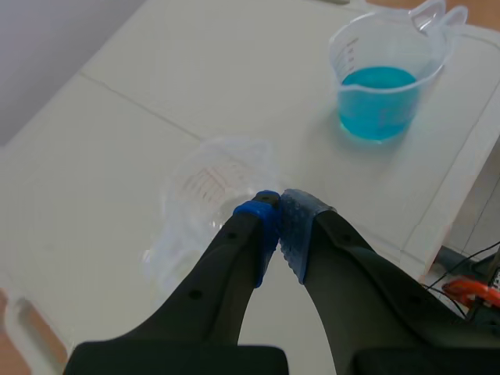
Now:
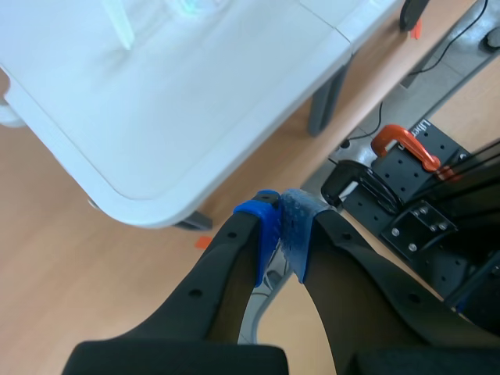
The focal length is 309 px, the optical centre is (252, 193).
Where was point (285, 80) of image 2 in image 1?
hidden
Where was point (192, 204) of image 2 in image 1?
out of view
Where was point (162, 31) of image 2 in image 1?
hidden
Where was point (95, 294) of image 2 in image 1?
out of view
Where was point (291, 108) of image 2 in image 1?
hidden
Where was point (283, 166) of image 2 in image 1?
hidden
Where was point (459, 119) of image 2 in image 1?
out of view
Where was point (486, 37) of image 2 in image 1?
out of view
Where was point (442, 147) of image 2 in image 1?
out of view
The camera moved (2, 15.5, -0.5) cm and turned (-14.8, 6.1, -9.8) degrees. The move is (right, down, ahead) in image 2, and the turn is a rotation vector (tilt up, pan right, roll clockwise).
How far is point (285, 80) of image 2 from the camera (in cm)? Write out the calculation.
Match in image 1: hidden, so can't triangulate
Estimated depth: about 28.6 cm
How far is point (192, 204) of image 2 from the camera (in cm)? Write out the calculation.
Match in image 1: out of view, so can't triangulate
Estimated depth: about 28.2 cm
